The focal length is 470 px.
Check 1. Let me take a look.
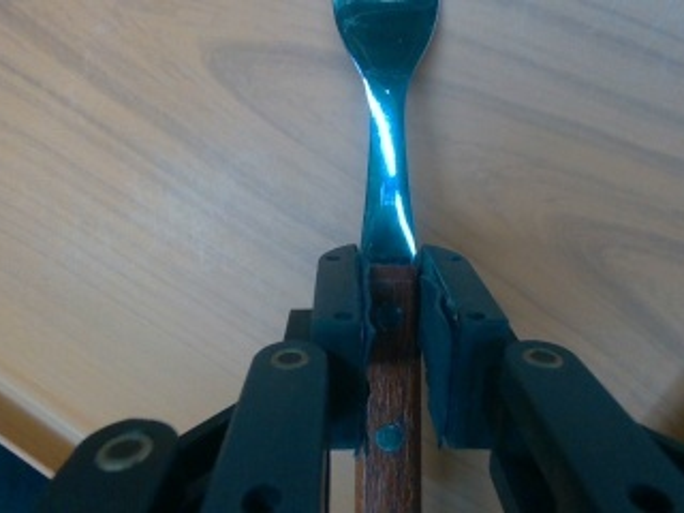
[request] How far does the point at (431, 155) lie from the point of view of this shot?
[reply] 11.4 cm
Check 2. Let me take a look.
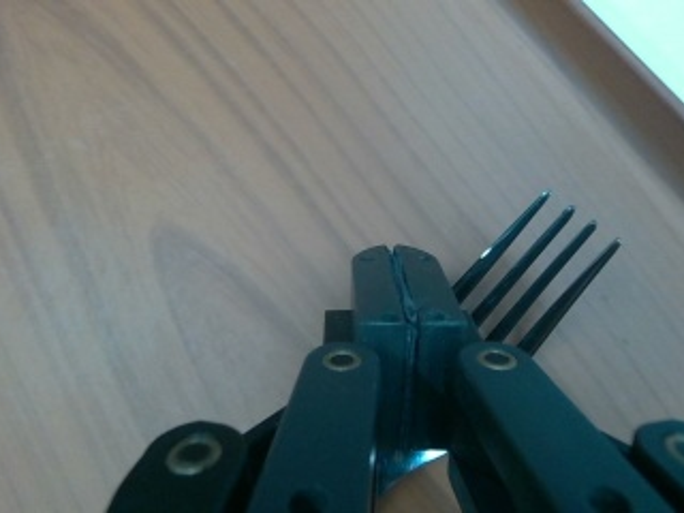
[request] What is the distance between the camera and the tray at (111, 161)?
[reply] 12.8 cm
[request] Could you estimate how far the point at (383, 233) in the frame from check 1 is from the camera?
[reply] 9.5 cm
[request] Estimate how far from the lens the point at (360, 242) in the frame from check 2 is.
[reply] 11.8 cm
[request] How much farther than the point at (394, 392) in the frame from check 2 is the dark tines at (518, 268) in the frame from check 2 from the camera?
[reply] 3.5 cm
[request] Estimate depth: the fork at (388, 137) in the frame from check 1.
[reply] 9.6 cm
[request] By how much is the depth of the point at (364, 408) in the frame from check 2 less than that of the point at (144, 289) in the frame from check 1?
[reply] 9.0 cm
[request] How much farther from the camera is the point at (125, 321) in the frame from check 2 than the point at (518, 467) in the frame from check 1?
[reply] 5.2 cm
